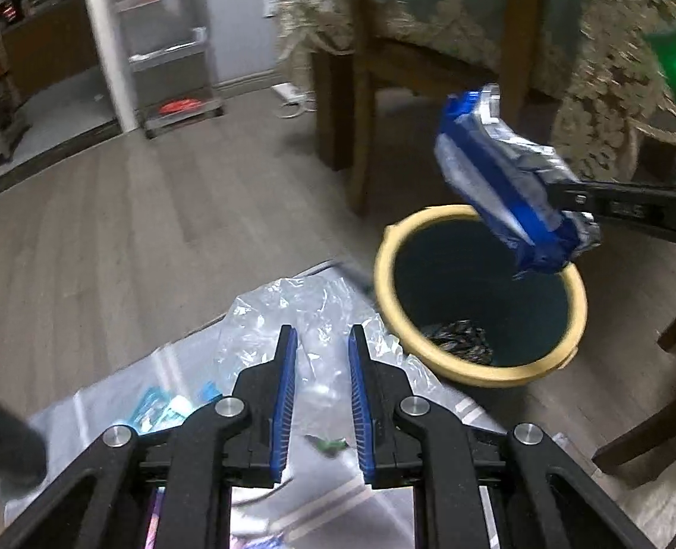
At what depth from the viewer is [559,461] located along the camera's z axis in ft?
0.202

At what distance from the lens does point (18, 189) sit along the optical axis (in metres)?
1.086

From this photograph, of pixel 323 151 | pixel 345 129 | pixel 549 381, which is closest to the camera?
pixel 549 381

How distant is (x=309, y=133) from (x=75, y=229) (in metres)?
0.825

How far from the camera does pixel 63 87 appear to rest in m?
2.190

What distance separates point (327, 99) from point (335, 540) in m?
0.901

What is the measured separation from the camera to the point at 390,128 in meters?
1.197

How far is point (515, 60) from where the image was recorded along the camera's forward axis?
0.368m

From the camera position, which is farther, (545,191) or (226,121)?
(226,121)

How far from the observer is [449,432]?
0.238ft

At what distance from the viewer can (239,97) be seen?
4.749 ft

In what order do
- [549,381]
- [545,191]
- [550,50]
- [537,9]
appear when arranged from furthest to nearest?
[549,381], [550,50], [537,9], [545,191]

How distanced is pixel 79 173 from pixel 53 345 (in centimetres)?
81.0

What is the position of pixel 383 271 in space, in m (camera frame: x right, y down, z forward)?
(0.050, -0.003, 0.403)

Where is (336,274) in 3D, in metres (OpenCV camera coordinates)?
(-0.001, 0.000, 0.444)

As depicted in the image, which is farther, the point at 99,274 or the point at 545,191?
the point at 99,274

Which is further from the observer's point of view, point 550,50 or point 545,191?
point 550,50

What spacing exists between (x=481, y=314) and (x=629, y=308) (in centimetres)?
45.5

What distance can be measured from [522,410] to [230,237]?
71.7 cm

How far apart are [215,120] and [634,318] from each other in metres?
1.515

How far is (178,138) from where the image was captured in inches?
47.99

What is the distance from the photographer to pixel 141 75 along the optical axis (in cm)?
114.3

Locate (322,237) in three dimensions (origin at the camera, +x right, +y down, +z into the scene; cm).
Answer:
(-3.5, -8.5, 83.1)
